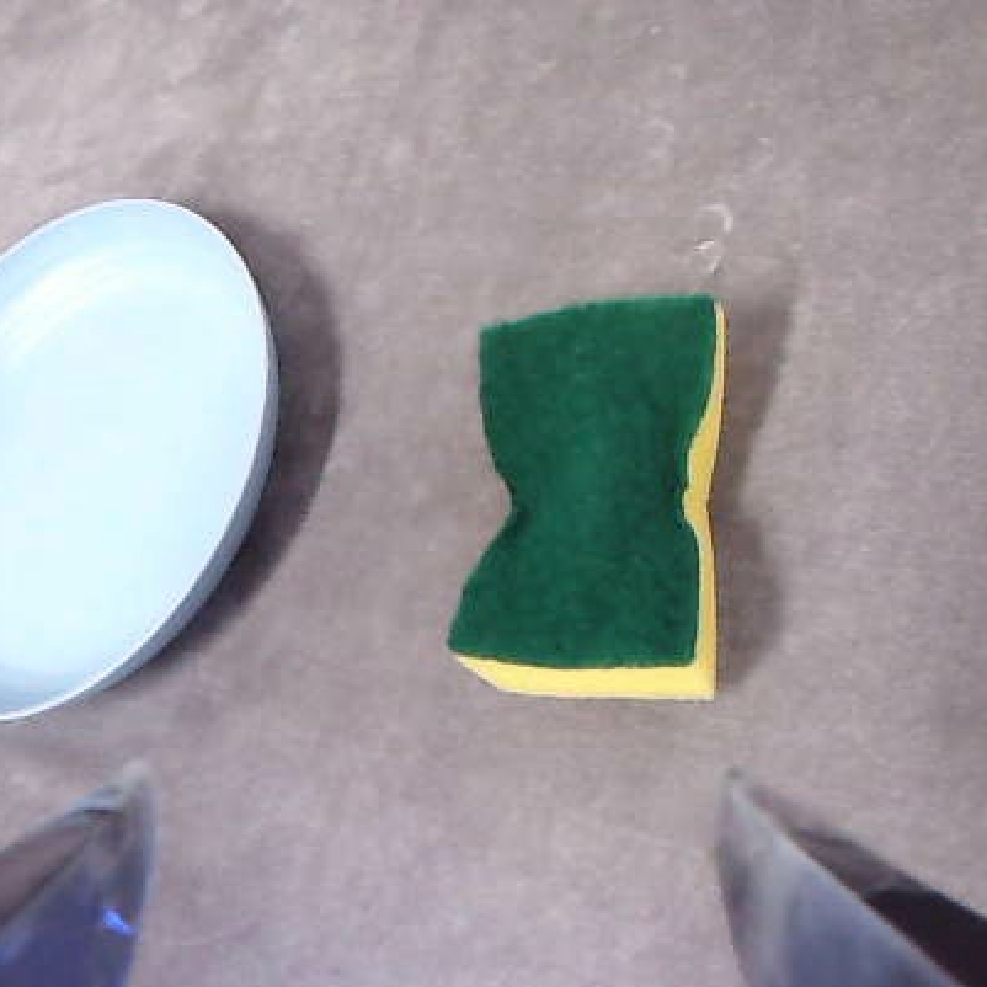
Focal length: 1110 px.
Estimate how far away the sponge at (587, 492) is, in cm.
29.8
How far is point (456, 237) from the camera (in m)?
0.371
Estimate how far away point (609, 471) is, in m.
0.286
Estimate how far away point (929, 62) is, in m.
0.306
